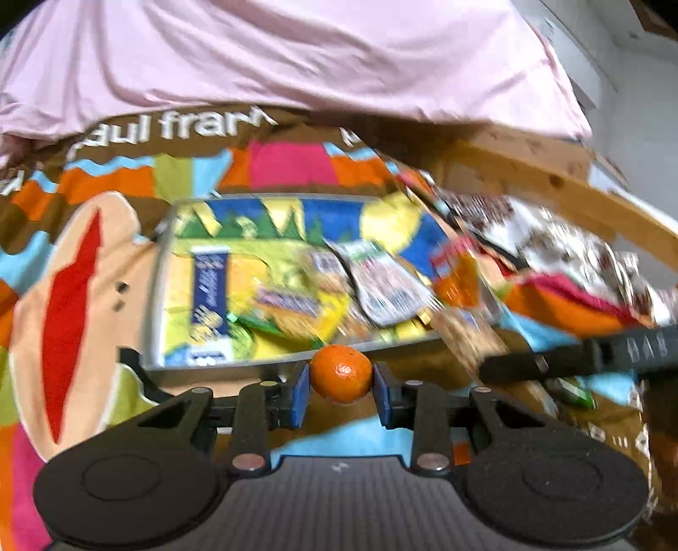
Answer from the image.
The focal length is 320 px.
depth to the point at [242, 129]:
447 mm
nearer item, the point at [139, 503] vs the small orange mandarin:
the point at [139, 503]
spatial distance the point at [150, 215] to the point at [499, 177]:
633 mm
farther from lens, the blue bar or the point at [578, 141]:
the point at [578, 141]
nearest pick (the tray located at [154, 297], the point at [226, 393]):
the point at [226, 393]
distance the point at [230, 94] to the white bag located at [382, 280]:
471 mm
